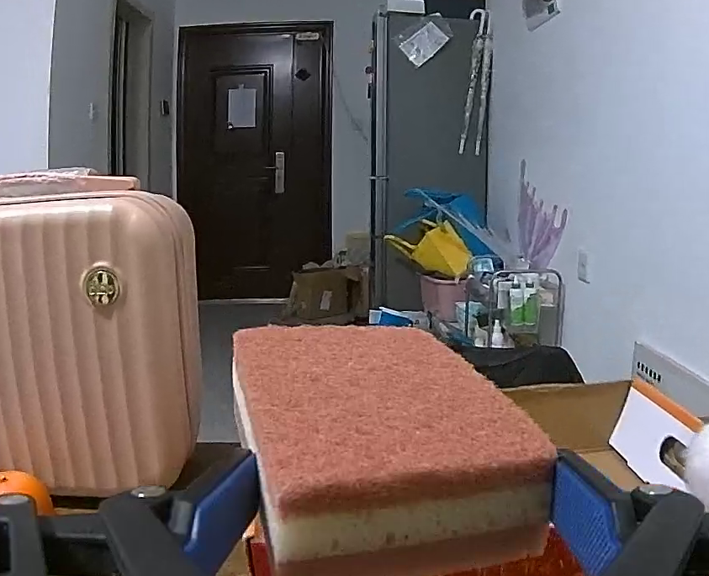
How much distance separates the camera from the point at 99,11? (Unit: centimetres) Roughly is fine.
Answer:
Roughly 285 centimetres.
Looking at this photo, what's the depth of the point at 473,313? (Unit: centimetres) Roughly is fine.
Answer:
232 centimetres from the camera.
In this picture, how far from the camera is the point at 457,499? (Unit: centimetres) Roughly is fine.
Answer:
I'd estimate 13 centimetres.
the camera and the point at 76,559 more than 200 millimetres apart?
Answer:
No
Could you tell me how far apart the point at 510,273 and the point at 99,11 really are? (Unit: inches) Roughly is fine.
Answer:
About 96 inches apart.
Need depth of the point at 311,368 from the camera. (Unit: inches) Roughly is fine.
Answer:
The point at 311,368 sits about 7 inches away.
